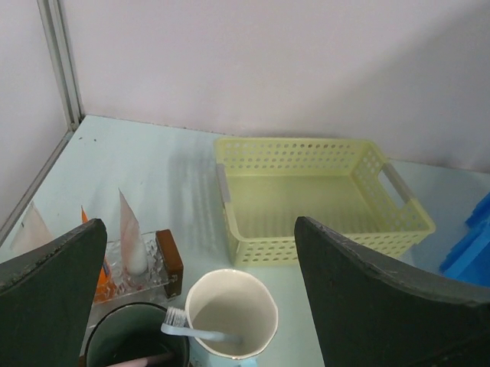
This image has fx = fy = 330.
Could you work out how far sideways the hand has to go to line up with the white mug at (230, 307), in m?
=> 0.030 m right or so.
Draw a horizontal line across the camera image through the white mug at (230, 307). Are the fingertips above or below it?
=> The fingertips appear above the white mug at (230, 307) in the camera image.
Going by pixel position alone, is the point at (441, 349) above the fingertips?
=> No.
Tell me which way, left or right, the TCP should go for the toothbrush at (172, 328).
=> I'm going with left.
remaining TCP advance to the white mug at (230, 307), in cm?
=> The white mug at (230, 307) is 3.8 cm ahead.
